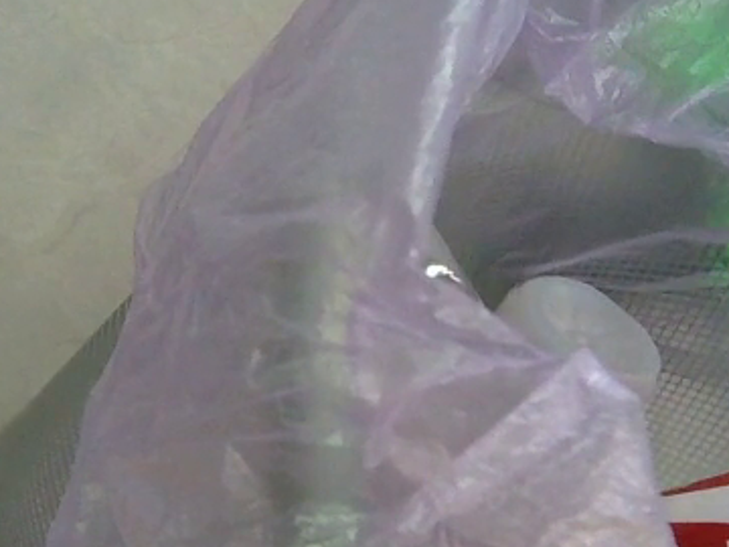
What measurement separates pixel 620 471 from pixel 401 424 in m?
0.019

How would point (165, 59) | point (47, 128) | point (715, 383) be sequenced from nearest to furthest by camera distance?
point (715, 383) < point (47, 128) < point (165, 59)

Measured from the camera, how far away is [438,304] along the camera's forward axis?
75 mm

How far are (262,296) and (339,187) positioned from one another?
0.013 m

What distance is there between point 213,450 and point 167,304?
0.067ft

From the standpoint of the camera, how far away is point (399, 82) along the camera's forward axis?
0.084 metres

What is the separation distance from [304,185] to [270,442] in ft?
0.086

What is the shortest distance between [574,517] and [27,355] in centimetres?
30.8

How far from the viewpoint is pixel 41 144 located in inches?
14.61

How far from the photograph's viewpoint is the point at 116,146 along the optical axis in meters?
0.399

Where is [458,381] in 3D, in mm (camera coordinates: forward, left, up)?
(71, -8, -10)

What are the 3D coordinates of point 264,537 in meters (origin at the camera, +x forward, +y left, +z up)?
(0.066, 0.008, -0.023)

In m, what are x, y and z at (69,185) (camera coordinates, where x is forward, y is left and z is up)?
(0.373, 0.141, 0.043)

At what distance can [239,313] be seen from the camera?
0.076m

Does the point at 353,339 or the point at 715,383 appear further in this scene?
the point at 715,383

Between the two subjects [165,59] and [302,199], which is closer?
[302,199]

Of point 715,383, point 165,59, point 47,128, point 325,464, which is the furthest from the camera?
point 165,59

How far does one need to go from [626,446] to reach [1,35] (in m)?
0.389

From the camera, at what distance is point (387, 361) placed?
7.1 cm

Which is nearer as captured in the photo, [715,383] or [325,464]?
[325,464]

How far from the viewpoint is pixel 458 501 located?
0.216 ft

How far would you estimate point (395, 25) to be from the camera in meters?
0.089

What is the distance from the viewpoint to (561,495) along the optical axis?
68 mm
